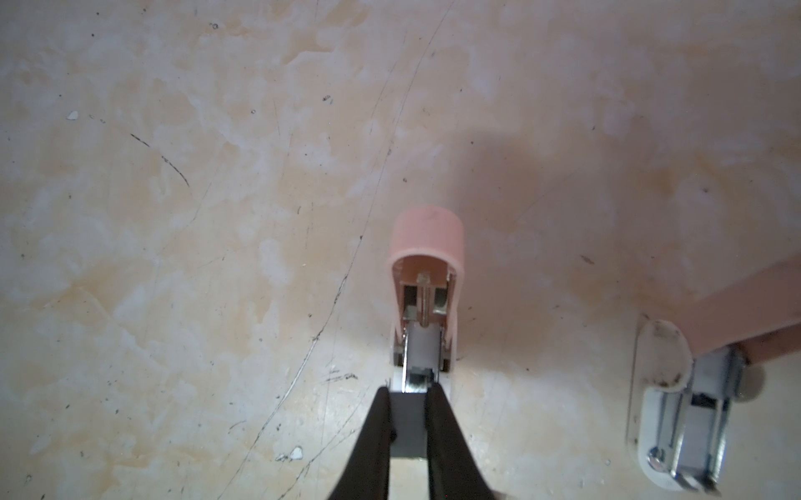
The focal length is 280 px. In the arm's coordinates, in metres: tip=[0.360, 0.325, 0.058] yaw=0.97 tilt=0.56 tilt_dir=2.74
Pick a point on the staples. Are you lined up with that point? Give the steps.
Staples: pixel (422, 350)
Where the gripper would land: (402, 404)
Offset right in the image ≈ 0.006 m
Offset up in the image ≈ 0.011 m
Image right, in the arm's axes = (cos(yaw), sin(yaw)) = (cos(0.97), sin(0.97)) = (0.565, 0.825)
Image up, in the arm's axes = (-sin(yaw), cos(yaw)) = (-0.825, 0.565)
Move = offset right × image right + offset up × image up = 0.006 × (0.565, 0.825) + 0.011 × (-0.825, 0.565) = (-0.006, 0.011) m
Target = tip + move = (0.360, 0.325) + (-0.006, 0.011) = (0.354, 0.336) m
Length of the move = √((-0.006)² + 0.011²) = 0.013 m
Lined up (within 0.02 m)? 0.013 < 0.02, so yes
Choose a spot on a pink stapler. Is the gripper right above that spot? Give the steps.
Pink stapler: pixel (426, 242)
Where the gripper would land: (402, 404)
Offset right in the image ≈ 0.010 m
Offset up in the image ≈ 0.049 m
Image right, in the arm's axes = (cos(yaw), sin(yaw)) = (cos(0.97), sin(0.97)) = (0.565, 0.825)
Image up, in the arm's axes = (-sin(yaw), cos(yaw)) = (-0.825, 0.565)
Move = offset right × image right + offset up × image up = 0.010 × (0.565, 0.825) + 0.049 × (-0.825, 0.565) = (-0.035, 0.036) m
Target = tip + move = (0.360, 0.325) + (-0.035, 0.036) = (0.325, 0.361) m
Length of the move = √((-0.035)² + 0.036²) = 0.050 m
Lined up (within 0.02 m)? 0.050 ≥ 0.02, so no
